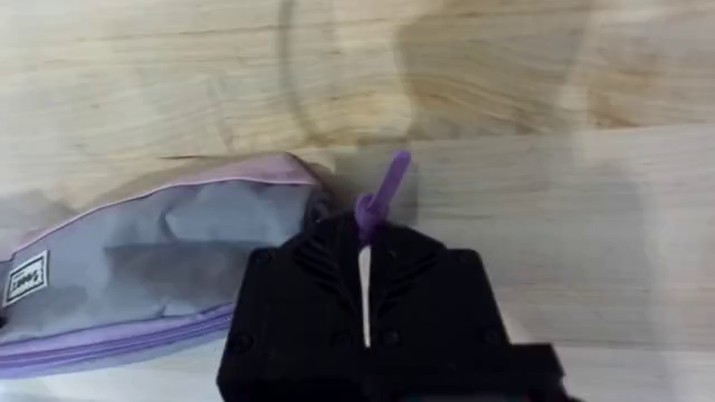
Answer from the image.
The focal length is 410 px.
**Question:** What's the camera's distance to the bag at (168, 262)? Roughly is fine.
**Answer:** 21 cm, roughly.

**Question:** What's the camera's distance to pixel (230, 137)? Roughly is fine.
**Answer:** 22 cm, roughly.

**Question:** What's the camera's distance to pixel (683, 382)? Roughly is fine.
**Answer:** 24 cm, roughly.

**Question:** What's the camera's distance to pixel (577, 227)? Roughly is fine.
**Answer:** 21 cm, roughly.

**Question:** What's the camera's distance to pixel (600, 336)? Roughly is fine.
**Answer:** 24 cm, roughly.

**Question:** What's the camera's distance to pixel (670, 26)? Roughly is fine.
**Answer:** 17 cm, roughly.

